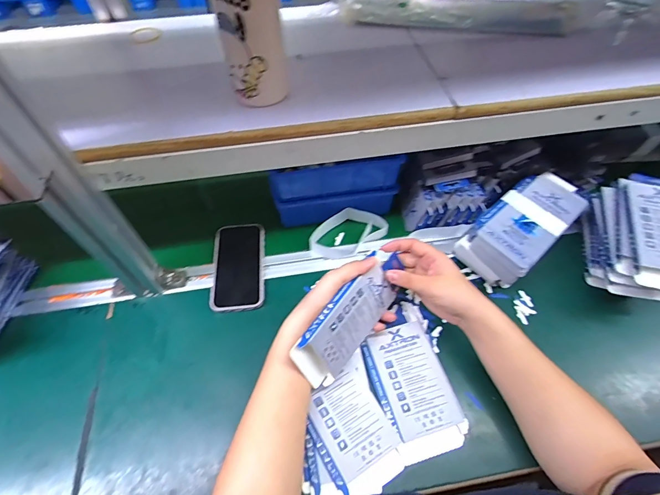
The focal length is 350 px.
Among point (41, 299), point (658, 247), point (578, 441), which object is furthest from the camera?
point (41, 299)

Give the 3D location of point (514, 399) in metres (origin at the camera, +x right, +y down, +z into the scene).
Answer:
(0.210, 0.173, 0.403)

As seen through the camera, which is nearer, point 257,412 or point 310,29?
point 257,412

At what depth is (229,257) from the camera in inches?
21.61

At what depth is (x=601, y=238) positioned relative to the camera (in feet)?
1.673

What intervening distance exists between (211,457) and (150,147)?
355 mm

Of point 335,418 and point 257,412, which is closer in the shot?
point 257,412

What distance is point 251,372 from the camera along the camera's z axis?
46.6cm

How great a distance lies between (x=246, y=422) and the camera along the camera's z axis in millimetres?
370

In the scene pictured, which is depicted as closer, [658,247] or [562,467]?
[562,467]

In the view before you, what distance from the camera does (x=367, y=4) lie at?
0.515 metres

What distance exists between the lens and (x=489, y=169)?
544mm

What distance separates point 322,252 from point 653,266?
43.5cm

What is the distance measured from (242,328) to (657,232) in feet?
1.849

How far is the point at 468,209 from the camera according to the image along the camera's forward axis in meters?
0.537

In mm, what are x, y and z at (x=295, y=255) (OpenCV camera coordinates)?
(-55, 13, 567)

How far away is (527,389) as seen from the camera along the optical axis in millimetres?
390

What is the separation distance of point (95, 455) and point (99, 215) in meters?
0.277

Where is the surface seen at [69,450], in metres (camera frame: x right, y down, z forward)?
(-0.303, 0.236, 0.412)

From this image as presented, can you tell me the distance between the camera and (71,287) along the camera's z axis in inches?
21.29

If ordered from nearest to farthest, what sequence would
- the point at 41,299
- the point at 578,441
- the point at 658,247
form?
1. the point at 578,441
2. the point at 658,247
3. the point at 41,299

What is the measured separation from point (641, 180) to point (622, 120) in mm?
105

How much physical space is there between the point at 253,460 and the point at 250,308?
20.5 centimetres
